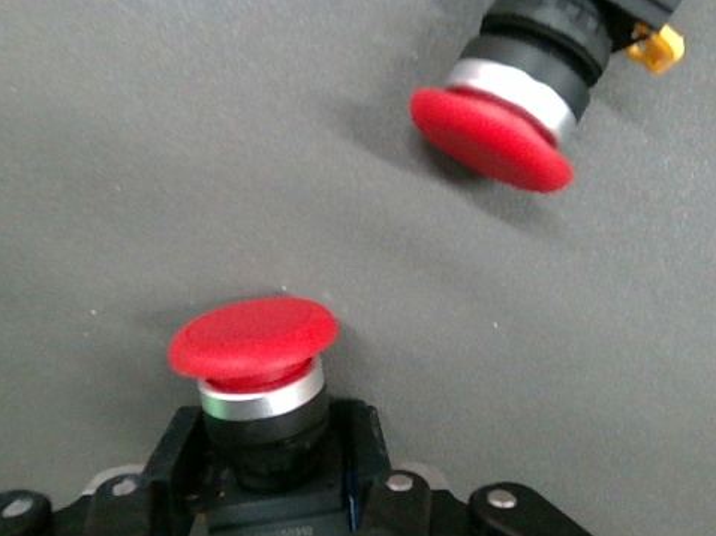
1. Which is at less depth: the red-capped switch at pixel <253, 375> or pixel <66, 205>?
red-capped switch at pixel <253, 375>
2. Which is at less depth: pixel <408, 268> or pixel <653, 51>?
pixel <653, 51>
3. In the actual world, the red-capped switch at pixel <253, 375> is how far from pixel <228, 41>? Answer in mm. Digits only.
81
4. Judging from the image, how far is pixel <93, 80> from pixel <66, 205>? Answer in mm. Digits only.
33
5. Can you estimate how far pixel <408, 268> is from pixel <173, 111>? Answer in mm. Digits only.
72
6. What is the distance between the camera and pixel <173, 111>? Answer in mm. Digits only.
142
